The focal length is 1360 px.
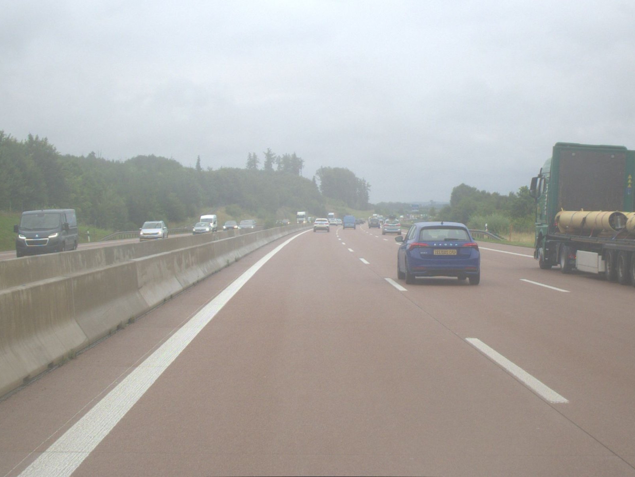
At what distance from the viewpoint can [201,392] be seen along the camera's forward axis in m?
11.9

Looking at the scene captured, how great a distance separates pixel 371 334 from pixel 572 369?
4.47m

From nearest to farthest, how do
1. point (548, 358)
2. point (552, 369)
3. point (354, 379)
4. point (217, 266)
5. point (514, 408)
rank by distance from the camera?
point (514, 408) < point (354, 379) < point (552, 369) < point (548, 358) < point (217, 266)

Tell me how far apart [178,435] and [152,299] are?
469 inches

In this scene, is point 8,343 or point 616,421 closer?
point 616,421

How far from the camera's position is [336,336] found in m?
17.7

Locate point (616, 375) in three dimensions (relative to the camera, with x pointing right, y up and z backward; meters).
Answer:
(2.98, -1.36, -13.57)

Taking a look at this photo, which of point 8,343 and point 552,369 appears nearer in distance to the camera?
point 8,343

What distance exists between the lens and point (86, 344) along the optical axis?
14729 millimetres

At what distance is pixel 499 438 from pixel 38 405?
12.7 feet

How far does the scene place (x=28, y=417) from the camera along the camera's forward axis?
1032cm

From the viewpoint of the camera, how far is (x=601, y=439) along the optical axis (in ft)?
31.6

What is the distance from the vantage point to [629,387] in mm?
12708

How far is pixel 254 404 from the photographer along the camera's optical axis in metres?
11.2

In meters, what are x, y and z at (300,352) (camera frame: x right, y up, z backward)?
(-0.20, -1.29, -15.51)

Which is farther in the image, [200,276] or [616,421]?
[200,276]

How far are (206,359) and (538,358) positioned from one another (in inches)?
146

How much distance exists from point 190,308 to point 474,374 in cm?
984

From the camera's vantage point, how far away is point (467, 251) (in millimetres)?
29852

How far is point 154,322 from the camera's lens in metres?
19.5

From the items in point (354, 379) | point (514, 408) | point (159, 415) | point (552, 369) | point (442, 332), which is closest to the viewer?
point (159, 415)

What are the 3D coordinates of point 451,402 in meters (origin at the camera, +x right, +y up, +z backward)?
(1.13, -1.38, -11.51)

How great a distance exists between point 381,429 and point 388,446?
0.81 m
